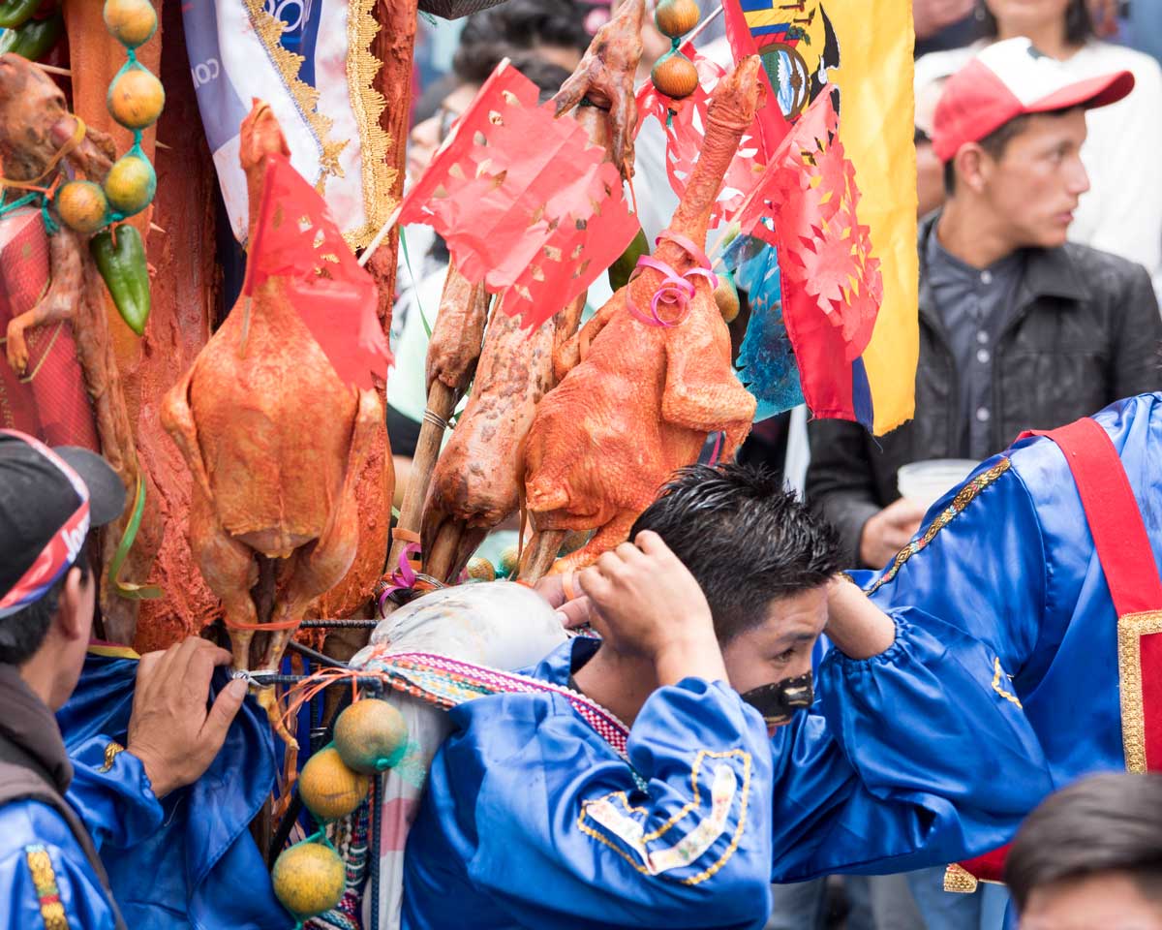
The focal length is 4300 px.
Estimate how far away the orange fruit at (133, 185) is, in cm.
422.7
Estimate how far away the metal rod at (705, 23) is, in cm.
479.0
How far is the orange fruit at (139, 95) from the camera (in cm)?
423.7
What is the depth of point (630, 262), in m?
4.827
